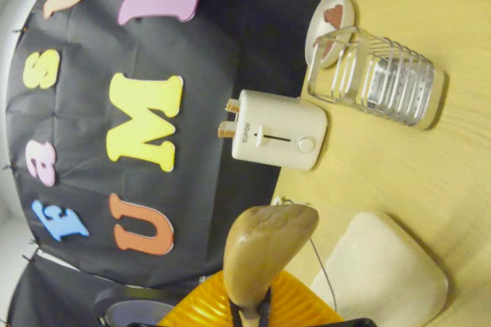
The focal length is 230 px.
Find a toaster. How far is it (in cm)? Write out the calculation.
Pixel: (277, 130)
Edges: (233, 123), (324, 139)
Size in the image = sqrt((324 - 233)**2 + (139 - 123)**2) = 92 px
Physical size ~ 16.2 cm
Depth = focal length * physical size / size in the image = 230 * 16.2 / 92 = 40.5 cm
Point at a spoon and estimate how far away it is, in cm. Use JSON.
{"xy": [263, 247], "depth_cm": 8.8}
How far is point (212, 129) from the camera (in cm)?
75.3
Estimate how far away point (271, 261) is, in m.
0.090
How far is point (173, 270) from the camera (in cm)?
93.9
